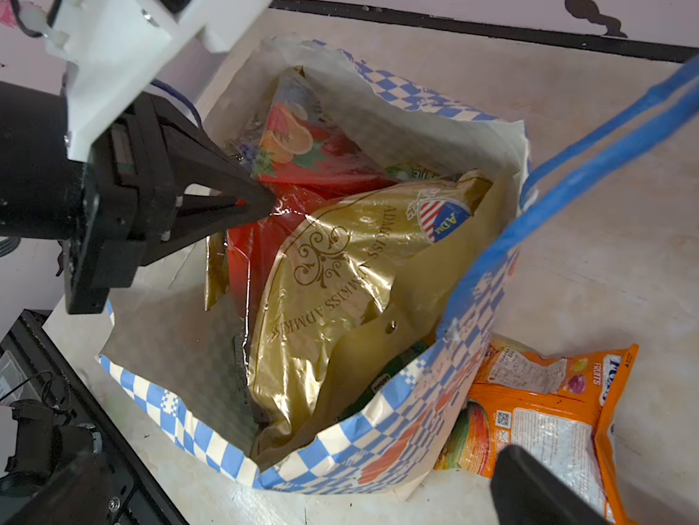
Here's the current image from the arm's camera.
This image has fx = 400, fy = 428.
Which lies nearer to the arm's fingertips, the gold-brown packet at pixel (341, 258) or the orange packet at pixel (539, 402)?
The gold-brown packet, it's closer.

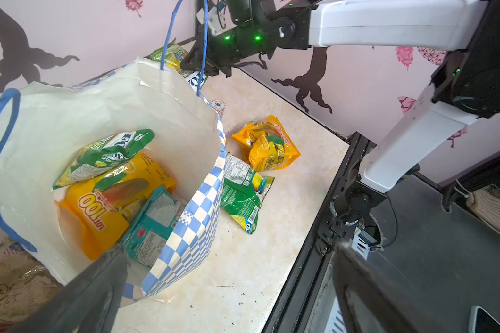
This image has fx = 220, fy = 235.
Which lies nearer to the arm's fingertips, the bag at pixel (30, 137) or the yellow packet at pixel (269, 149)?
The bag, it's closer.

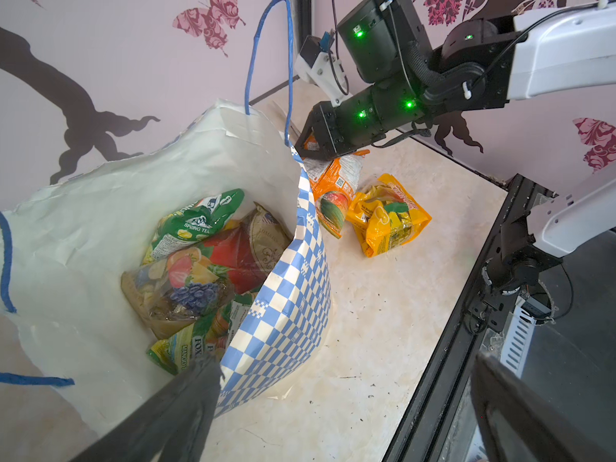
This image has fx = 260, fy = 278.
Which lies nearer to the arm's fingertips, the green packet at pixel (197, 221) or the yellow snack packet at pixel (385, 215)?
The green packet, it's closer.

